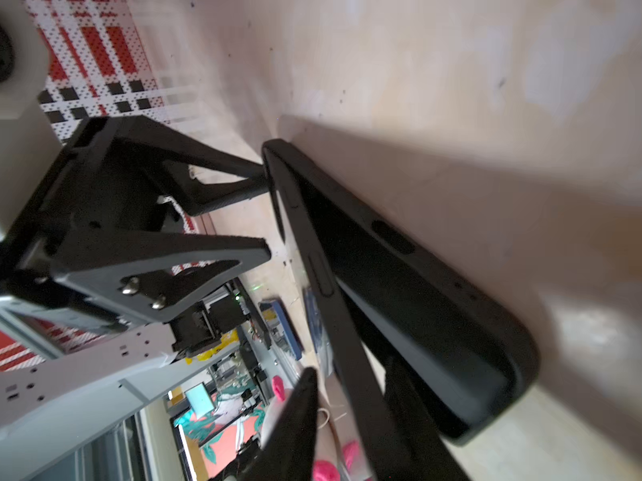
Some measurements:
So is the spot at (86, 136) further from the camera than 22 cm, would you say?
no
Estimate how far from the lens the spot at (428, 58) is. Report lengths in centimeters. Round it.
6 cm
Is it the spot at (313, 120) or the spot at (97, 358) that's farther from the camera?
the spot at (97, 358)
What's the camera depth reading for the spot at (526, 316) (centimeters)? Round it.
7 cm
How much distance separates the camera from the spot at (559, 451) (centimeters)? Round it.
7 cm
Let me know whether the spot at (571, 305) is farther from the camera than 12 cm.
no
